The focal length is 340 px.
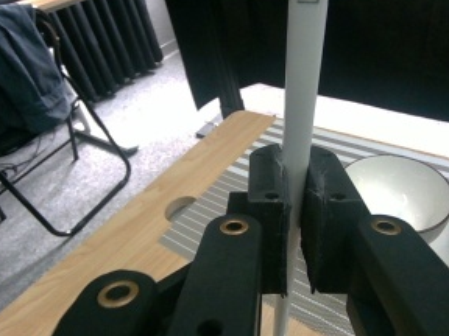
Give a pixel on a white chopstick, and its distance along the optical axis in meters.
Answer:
[302, 94], 0.079 meters

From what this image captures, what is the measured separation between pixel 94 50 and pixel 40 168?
78.4cm

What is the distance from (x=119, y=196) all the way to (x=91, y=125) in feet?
2.100

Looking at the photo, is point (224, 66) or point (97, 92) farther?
point (97, 92)

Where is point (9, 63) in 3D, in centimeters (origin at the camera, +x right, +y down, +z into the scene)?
(-59.8, -29.6, 100.8)

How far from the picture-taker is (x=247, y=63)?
157.3 centimetres

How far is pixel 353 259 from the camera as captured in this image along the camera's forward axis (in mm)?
75

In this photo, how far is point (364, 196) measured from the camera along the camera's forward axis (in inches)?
14.47

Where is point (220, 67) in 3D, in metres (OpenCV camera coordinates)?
(-0.014, -0.439, 1.483)

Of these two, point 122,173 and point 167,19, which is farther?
point 167,19

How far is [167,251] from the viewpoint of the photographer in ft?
1.406

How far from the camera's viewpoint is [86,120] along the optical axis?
6.268 ft

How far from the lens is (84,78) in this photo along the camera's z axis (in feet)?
6.957

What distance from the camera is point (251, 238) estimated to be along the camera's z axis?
6.9cm

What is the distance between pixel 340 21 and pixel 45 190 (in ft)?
4.847

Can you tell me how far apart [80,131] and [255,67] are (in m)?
1.020

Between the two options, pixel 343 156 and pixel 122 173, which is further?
pixel 122 173

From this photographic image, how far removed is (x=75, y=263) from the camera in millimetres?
446
